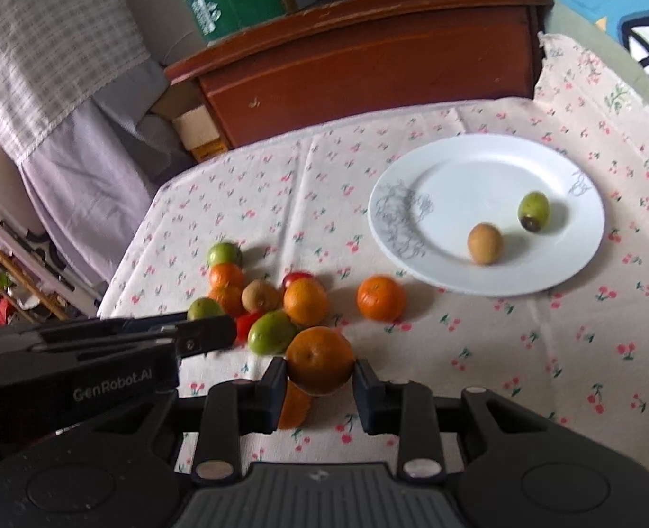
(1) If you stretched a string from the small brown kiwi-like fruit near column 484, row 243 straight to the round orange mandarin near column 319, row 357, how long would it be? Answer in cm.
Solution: roughly 15 cm
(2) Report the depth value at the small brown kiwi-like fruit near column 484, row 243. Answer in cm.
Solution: roughly 22 cm
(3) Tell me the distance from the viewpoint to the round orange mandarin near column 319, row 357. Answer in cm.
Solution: roughly 13 cm
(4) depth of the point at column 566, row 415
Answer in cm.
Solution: roughly 15 cm
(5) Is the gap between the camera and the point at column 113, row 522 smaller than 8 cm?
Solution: yes
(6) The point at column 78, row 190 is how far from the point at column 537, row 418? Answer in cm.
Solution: roughly 75 cm
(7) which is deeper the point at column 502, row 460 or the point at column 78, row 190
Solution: the point at column 78, row 190
